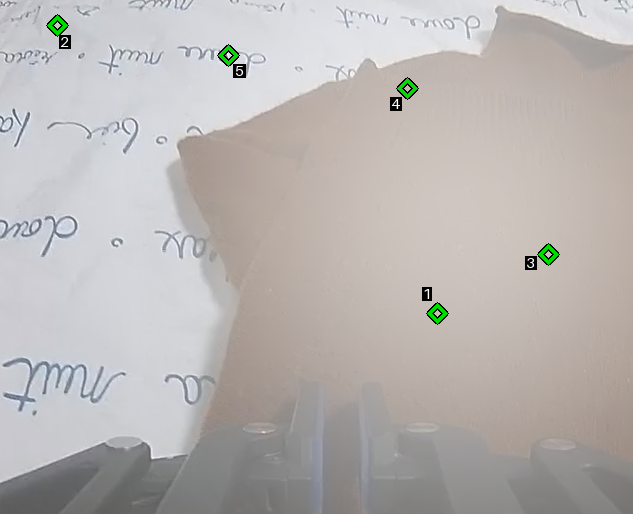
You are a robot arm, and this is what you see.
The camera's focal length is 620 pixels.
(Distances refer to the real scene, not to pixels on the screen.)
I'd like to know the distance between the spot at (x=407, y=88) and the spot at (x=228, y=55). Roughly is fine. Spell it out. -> ten centimetres
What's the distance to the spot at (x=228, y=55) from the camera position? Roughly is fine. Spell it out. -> thirty-three centimetres
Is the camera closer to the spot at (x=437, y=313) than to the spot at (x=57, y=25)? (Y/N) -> Y
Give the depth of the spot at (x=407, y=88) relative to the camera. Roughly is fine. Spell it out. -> thirty centimetres
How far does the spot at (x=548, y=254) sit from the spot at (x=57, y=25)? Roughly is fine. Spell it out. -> thirty-two centimetres
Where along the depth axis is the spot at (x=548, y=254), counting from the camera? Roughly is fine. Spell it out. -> twenty-two centimetres
